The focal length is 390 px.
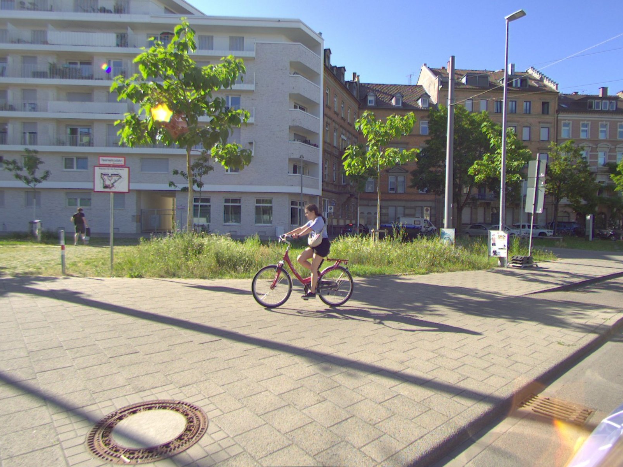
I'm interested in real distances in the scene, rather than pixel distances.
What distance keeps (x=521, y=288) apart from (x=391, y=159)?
5.84 metres

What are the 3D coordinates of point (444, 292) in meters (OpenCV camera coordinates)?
(2.70, 1.16, 7.96)

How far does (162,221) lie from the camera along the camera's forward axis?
40.9 m

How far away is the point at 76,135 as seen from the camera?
34.7 metres

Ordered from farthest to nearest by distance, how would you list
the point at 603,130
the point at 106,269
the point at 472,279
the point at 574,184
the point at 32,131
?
the point at 603,130, the point at 574,184, the point at 32,131, the point at 472,279, the point at 106,269

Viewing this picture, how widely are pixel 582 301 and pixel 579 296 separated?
103 centimetres

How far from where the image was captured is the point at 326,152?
127 feet

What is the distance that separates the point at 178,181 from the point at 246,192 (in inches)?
233

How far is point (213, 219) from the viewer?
34306 mm

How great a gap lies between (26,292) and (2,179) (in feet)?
114

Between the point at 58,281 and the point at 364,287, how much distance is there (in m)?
6.07

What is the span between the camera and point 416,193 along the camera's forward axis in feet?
164

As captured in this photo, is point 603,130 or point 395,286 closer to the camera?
point 395,286

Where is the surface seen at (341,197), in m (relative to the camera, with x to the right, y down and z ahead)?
(3.33, -3.84, 42.92)

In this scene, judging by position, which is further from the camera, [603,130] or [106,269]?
[603,130]

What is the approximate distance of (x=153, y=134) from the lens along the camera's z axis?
32.1 feet

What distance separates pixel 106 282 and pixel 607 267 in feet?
53.3

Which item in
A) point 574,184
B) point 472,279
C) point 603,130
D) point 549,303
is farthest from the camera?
point 603,130

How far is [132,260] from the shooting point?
9.56 meters

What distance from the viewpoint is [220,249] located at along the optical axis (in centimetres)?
998

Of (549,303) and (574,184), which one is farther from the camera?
(574,184)

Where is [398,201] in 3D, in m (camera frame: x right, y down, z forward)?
(11.17, -3.95, 49.94)

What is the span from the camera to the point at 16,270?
349 inches
